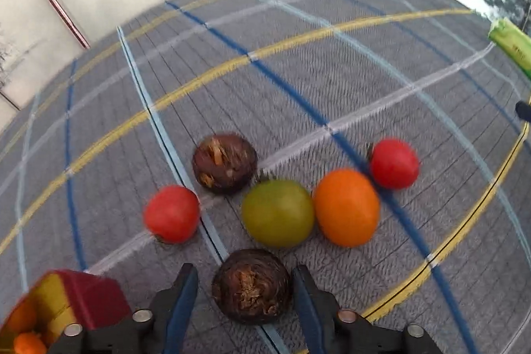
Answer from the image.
To fit around the green tomato, the fingers should spread 3 cm.
The dark wrinkled fruit seen at (252, 289) is at a depth of 11 cm.
